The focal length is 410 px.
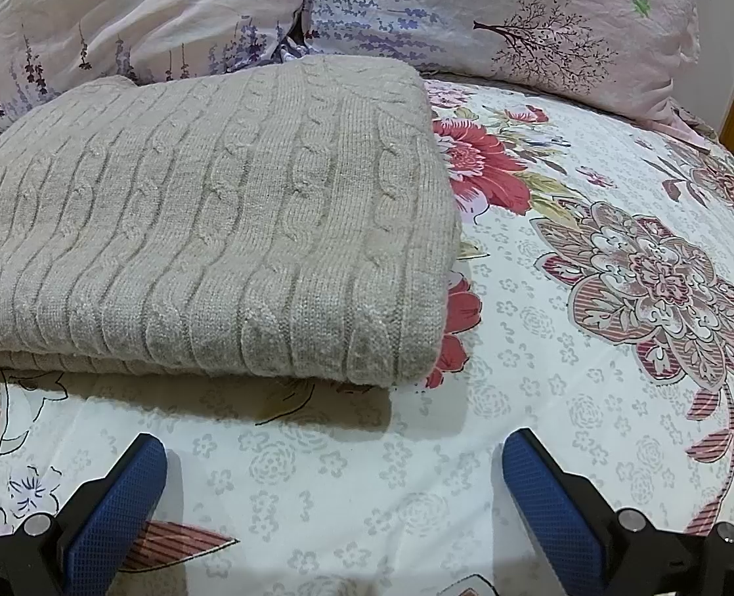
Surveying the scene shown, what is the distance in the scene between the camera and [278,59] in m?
0.30

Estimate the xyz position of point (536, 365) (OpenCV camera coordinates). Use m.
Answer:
(0.057, 0.022, 0.126)

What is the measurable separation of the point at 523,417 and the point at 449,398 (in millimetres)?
24

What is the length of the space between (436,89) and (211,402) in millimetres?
302

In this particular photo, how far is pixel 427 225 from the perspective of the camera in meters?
0.12

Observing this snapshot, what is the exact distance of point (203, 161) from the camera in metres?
0.13

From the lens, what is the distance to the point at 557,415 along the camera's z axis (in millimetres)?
114

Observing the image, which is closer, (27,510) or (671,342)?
(27,510)

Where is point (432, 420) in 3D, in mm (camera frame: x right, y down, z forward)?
(19, 35, 111)

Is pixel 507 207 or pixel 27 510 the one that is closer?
pixel 27 510

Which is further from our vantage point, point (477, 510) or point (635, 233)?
point (635, 233)

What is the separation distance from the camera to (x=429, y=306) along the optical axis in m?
0.10

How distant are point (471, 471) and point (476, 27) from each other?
0.35 meters

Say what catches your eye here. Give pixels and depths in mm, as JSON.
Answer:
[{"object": "bed", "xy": [599, 421], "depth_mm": 113}, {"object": "folded sweater", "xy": [205, 250], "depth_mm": 112}]

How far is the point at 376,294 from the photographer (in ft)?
0.32

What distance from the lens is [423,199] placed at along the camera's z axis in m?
0.12

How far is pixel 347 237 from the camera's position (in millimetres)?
113

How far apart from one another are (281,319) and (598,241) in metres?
0.17
